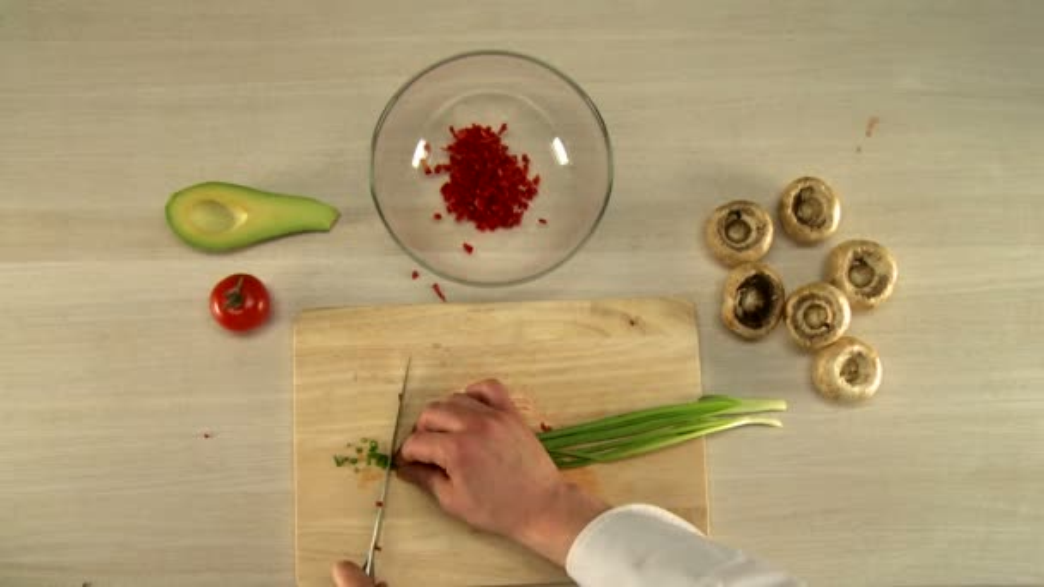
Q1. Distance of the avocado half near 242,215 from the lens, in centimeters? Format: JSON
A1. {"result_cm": 91.2}

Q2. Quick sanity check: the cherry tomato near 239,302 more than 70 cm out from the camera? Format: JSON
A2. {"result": true}

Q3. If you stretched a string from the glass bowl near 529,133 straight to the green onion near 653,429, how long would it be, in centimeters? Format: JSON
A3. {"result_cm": 23.8}

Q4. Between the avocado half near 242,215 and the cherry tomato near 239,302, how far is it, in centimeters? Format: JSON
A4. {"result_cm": 6.6}

